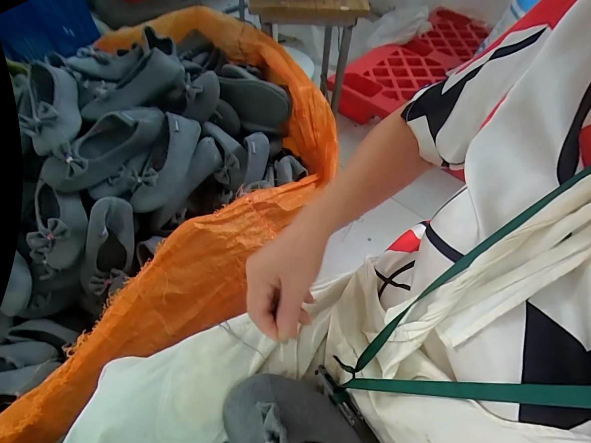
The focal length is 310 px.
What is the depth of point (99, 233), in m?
0.599
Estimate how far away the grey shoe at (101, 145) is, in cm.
64.9
